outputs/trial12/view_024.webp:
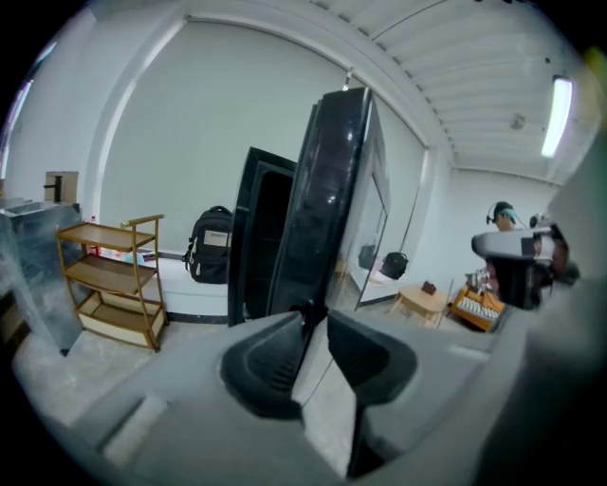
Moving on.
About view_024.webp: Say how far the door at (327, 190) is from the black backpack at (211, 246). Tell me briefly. About 865 mm.
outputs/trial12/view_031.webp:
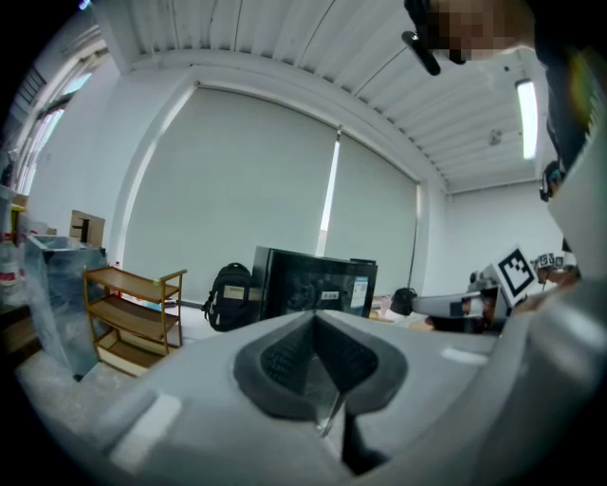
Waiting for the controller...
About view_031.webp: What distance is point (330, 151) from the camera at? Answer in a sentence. I'd estimate 1387 mm.
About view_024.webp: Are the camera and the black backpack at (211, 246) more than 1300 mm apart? No
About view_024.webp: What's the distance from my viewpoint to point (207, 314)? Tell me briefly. 843 mm from the camera.
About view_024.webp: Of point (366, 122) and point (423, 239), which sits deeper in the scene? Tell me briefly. Probably point (423, 239).
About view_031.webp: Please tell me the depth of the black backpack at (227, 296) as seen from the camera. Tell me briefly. About 830 mm from the camera.
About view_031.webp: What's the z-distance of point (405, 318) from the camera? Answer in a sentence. I'd say 1523 mm.
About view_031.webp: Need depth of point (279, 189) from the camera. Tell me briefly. Estimated at 1184 mm.
